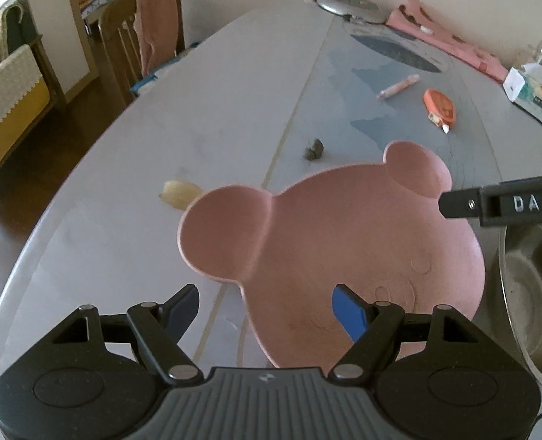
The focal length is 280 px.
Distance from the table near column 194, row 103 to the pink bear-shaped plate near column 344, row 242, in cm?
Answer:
22.7 cm
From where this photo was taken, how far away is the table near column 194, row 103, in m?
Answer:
0.298 m
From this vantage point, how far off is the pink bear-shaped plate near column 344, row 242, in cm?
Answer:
21.5 cm
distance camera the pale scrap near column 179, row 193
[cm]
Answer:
22.2 cm
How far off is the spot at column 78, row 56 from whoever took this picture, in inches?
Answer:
53.9 in
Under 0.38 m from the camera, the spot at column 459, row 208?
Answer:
yes
